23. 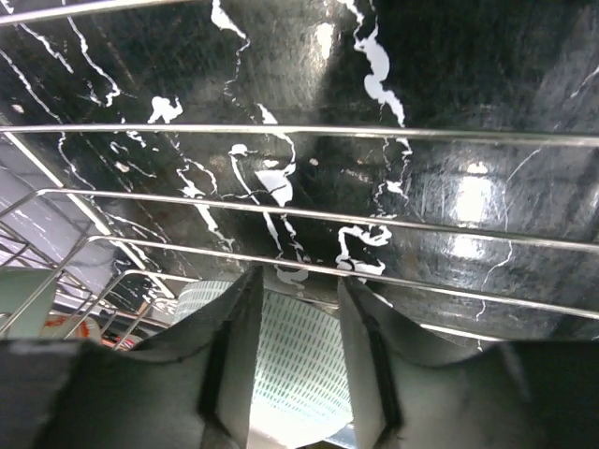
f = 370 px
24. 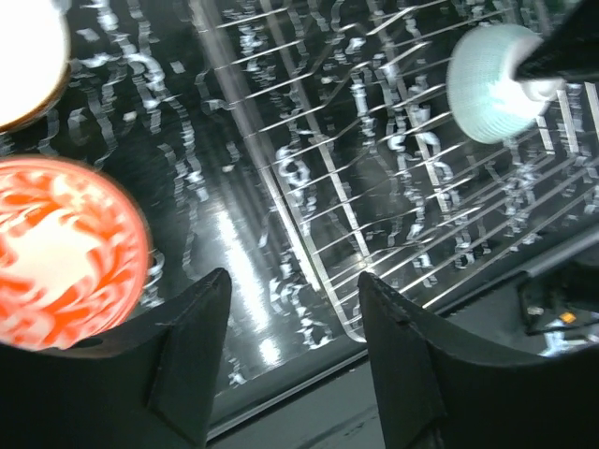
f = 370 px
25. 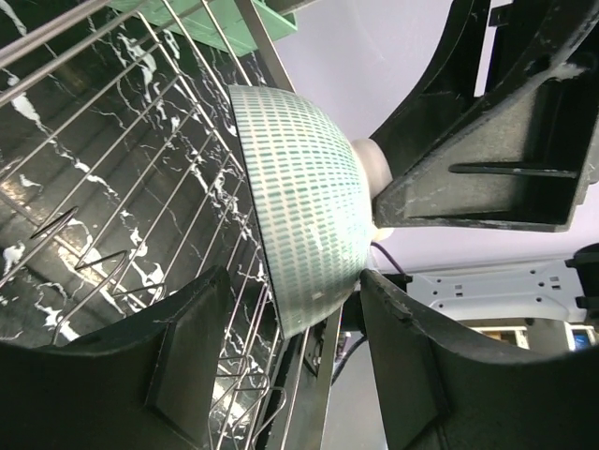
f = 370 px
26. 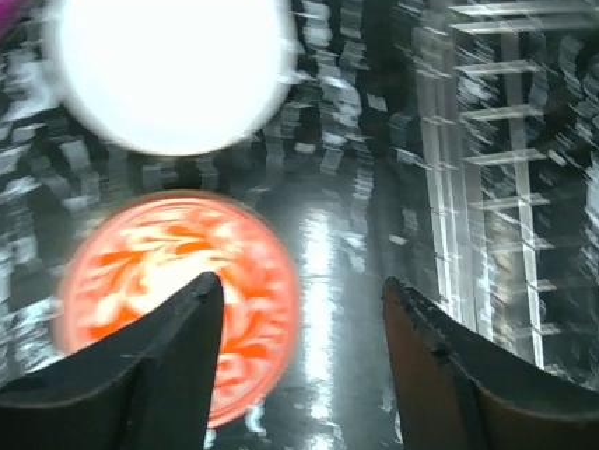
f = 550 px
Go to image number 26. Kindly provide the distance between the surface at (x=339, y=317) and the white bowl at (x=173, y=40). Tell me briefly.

Just about 208 mm.

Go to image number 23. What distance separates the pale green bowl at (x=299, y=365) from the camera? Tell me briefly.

Roughly 169 mm.

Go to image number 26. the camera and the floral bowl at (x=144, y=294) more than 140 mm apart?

yes

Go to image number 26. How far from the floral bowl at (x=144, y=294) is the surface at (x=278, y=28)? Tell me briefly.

Roughly 161 mm.

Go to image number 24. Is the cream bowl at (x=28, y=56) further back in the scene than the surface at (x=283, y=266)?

no

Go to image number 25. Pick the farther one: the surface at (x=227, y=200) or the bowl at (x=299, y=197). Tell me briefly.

I'd go with the surface at (x=227, y=200).

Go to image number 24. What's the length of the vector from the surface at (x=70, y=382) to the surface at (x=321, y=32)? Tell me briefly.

Best guess: 385 mm.

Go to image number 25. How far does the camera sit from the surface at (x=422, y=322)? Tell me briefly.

The depth is 90 mm.

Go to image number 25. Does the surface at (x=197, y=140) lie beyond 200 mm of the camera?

yes

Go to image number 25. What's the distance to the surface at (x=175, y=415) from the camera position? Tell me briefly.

The camera is 85 mm from the surface at (x=175, y=415).

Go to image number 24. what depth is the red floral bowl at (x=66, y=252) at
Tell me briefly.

The camera is 244 mm from the red floral bowl at (x=66, y=252).

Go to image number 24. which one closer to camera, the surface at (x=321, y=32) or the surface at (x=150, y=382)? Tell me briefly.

The surface at (x=150, y=382) is closest.

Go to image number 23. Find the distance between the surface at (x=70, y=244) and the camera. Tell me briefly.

Close to 293 mm.

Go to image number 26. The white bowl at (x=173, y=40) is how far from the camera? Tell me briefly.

I'd estimate 277 mm.

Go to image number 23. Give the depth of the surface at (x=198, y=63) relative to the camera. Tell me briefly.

About 109 mm.

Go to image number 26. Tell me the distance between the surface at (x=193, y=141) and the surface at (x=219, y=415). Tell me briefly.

139 mm or so.

